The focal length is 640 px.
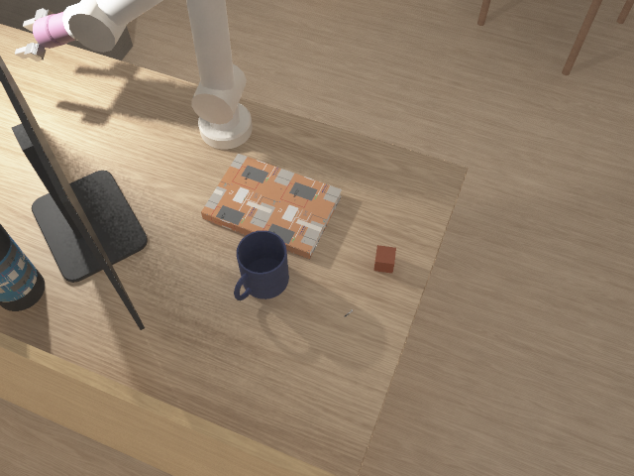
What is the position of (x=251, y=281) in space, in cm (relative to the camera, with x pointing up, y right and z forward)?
(-7.6, -11.6, 112.1)

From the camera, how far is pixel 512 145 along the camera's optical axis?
2146mm

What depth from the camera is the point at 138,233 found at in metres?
1.237

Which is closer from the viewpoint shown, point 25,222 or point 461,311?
point 25,222

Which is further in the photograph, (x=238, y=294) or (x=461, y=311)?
(x=461, y=311)

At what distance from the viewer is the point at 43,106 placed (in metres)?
1.423

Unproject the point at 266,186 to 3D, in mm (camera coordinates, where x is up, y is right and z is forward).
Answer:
(102, -100, 1275)

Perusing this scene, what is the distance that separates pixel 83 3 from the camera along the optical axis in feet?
3.655

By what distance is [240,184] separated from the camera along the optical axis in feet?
4.193

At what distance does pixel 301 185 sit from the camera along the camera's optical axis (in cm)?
127.6

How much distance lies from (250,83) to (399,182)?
1161 mm

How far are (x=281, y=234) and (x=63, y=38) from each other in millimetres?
552

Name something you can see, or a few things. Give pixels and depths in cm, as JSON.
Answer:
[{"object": "book", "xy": [272, 203], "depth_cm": 125.4}, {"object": "block", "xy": [384, 259], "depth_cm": 117.5}, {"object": "monitor", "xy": [93, 199], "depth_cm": 127.9}, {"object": "mug", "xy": [262, 259], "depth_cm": 121.3}]

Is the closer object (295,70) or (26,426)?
(26,426)

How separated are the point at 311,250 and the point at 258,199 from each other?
0.499 feet

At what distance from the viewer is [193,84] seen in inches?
57.26

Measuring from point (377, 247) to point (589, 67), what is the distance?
5.180 ft

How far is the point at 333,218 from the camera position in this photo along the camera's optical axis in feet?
4.147
